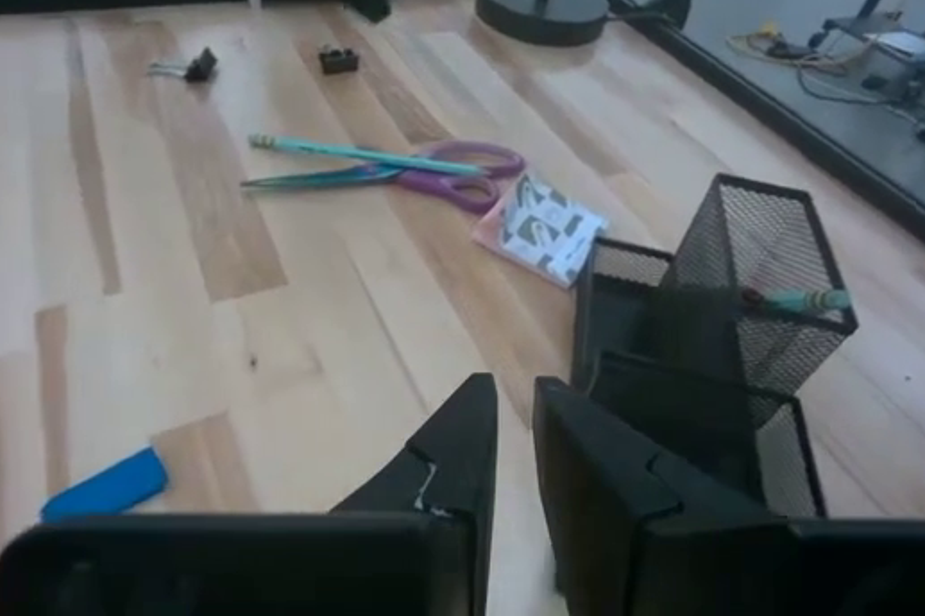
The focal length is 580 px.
What move in the plane normal to the approach direction makes the tool tip face the teal pen at pixel column 288, row 144 head-on? Round it. 14cm left and 1cm up to line up with the teal pen at pixel column 288, row 144.
What move in the plane normal to the approach direction makes the tool tip face the blue block head-on? Round it. 16cm left and 11cm down to line up with the blue block.
Give the straight-line distance between the scissors and the tool tip. Round it. It's 35cm.
20cm forward along the gripper axis — would that still leave it short of the teal pen at pixel column 288, row 144? Yes
